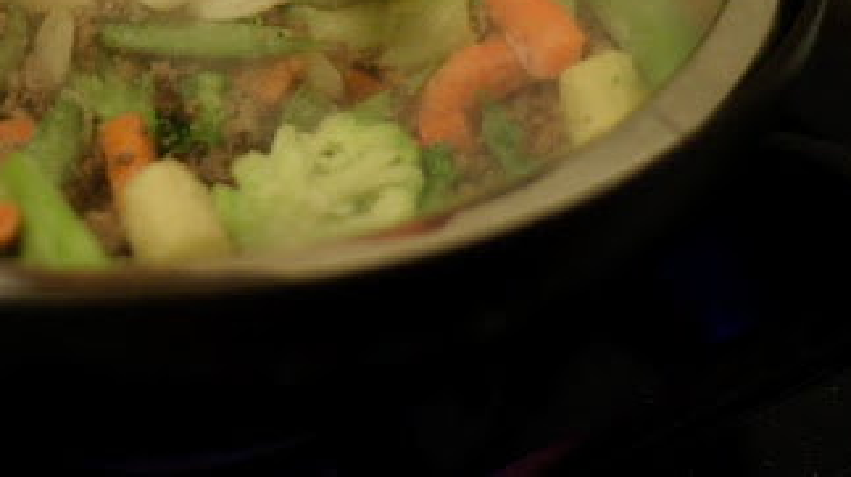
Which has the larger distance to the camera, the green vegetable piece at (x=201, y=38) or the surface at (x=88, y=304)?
The green vegetable piece at (x=201, y=38)
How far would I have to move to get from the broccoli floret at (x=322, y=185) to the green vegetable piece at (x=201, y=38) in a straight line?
Roughly 1.8 inches
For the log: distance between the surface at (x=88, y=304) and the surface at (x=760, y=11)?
Roughly 5.5 inches
